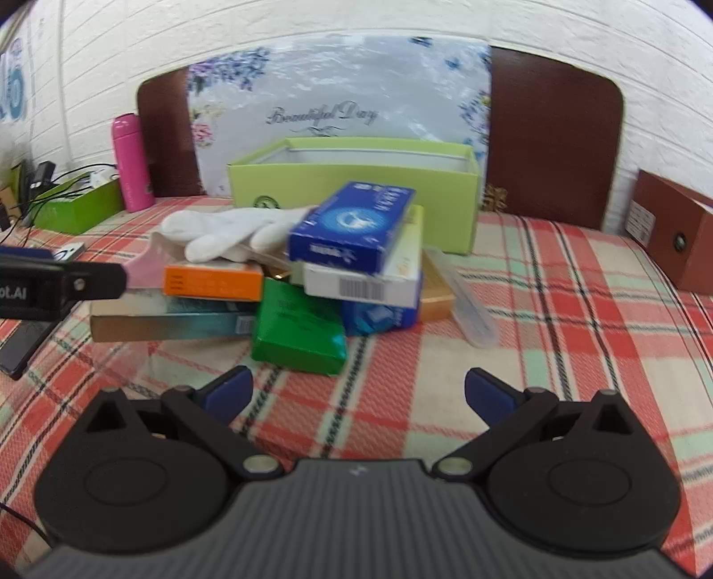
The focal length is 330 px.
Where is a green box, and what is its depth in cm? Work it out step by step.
Location: (298, 328)
Edge pixels: (257, 318), (345, 337)
Size in the image = √((345 − 257)² + (337 − 318)²) = 90 px
Physical size ≈ 6.0 cm
Depth = focal length × physical size ÷ size in the image = 330 × 6.0 ÷ 90 = 22.0 cm
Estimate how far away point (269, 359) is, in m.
0.207
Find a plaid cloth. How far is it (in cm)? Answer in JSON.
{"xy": [588, 316], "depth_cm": 24.6}
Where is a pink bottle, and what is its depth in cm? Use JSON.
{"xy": [137, 193], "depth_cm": 52.2}
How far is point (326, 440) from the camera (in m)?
0.174
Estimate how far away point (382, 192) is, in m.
0.243
